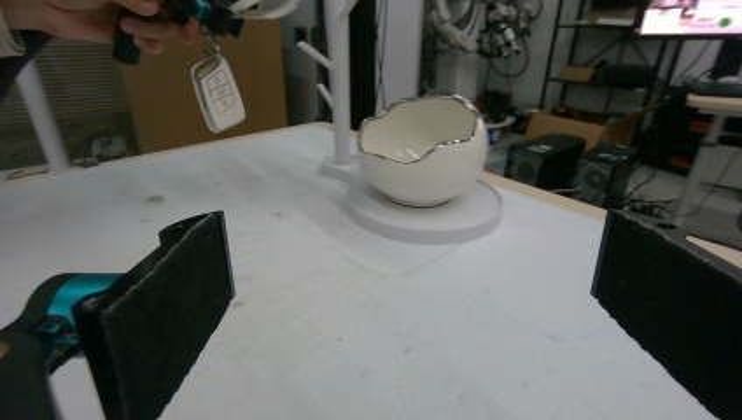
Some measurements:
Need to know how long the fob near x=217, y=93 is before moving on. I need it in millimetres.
Looks like 59mm.
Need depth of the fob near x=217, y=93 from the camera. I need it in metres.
About 0.335m.
